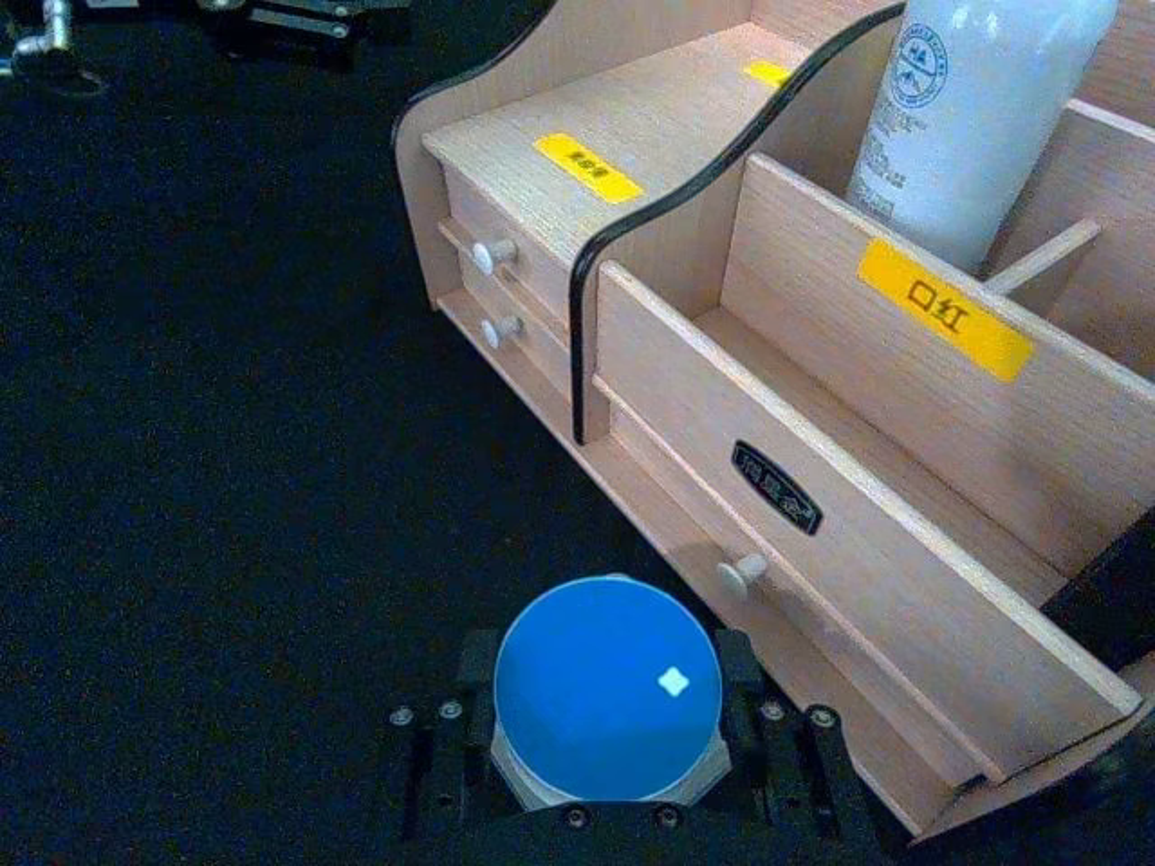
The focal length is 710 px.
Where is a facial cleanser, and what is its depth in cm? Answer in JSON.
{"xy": [975, 109], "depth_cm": 16.8}
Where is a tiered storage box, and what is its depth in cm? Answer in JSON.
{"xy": [867, 524], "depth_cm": 16.1}
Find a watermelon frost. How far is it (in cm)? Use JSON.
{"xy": [605, 690], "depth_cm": 15.1}
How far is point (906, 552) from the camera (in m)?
0.155
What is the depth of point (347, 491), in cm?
26.5
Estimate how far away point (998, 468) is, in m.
0.191
